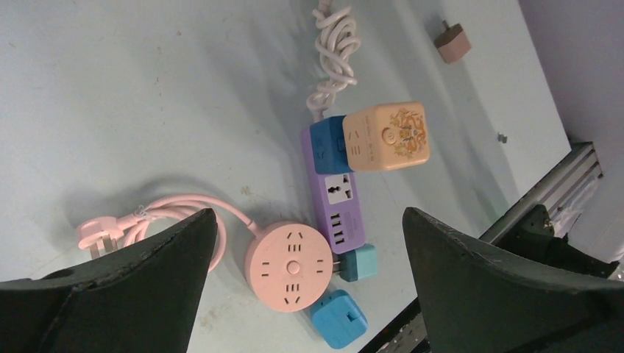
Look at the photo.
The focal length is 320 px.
In a depth map coloured red for near and blue for far, would the peach cube adapter be bluer than the small brown plug at (451, 42)?
[a] yes [b] no
[b]
Would a small rightward shift of the gripper, as seen by the wrist camera, take it away from or toward the teal plug at (357, 262)?
[a] away from [b] toward
[b]
Someone meant to say 'the right one' of the peach cube adapter and the round pink socket, as the camera sees them, but said 'the left one' by mistake. Which did they intend, the peach cube adapter or the round pink socket?
[a] the round pink socket [b] the peach cube adapter
[b]
Which way should I push the teal plug at (357, 262) to get it closer to the small brown plug at (451, 42): right or left, from the camera's view?
[a] left [b] right
[b]
Viewed upside down, would the teal plug at (357, 262) look higher in the photo than the purple power strip?
[a] no [b] yes
[b]
If a portrait-mode effect kept the foreground crisp and blurred the background, which of the purple power strip or the peach cube adapter would end up sharper?
[a] the peach cube adapter [b] the purple power strip
[a]
